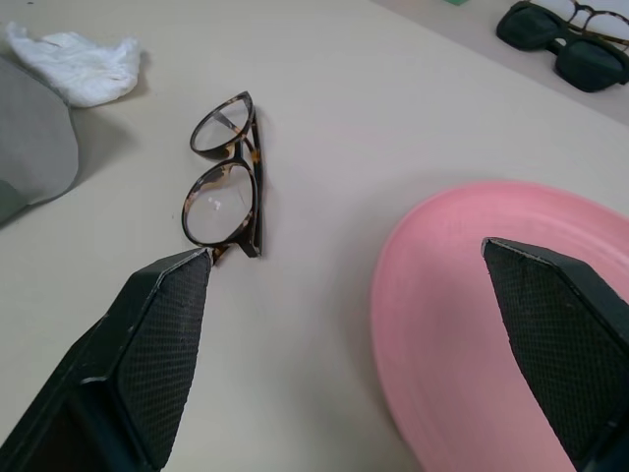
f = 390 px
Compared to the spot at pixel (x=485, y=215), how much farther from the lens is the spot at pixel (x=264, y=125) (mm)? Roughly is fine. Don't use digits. Fifty-one millimetres
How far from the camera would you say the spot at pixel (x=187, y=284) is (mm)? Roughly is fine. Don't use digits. Eighty-five millimetres
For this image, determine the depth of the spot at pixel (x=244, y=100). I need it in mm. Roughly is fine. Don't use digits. Two hundred ninety-nine millimetres
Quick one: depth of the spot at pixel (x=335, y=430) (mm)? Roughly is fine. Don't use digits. One hundred sixty-eight millimetres
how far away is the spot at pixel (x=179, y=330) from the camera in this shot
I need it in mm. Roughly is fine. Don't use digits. Seventy-nine millimetres
